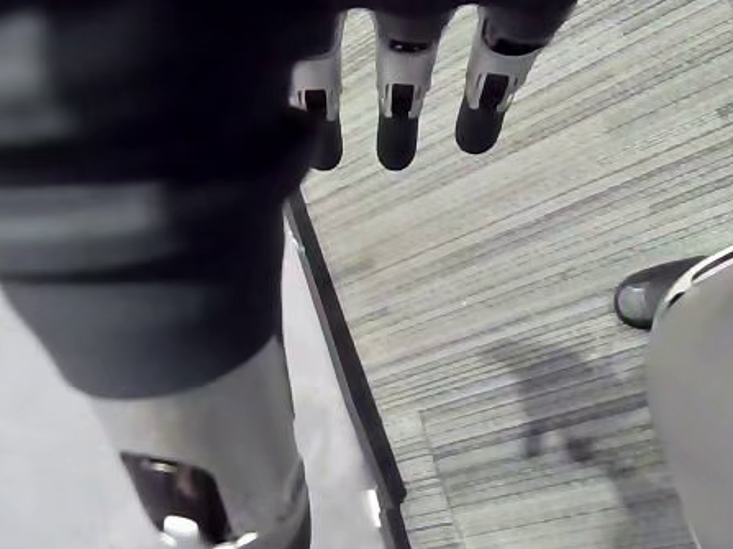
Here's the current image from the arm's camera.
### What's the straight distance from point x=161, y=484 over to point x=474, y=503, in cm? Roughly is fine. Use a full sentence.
The distance from point x=161, y=484 to point x=474, y=503 is 63 cm.

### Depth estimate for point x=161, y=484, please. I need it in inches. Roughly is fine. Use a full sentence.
Seen from the camera, point x=161, y=484 lies at a depth of 3 in.

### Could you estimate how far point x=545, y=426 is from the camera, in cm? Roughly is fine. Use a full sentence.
Point x=545, y=426 lies at roughly 59 cm from the camera.

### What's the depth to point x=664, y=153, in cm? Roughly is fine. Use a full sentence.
The camera sees point x=664, y=153 at a depth of 57 cm.

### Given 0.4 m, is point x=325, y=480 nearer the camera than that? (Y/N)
N

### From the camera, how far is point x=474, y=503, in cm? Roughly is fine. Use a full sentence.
Point x=474, y=503 appears at a camera distance of 62 cm.

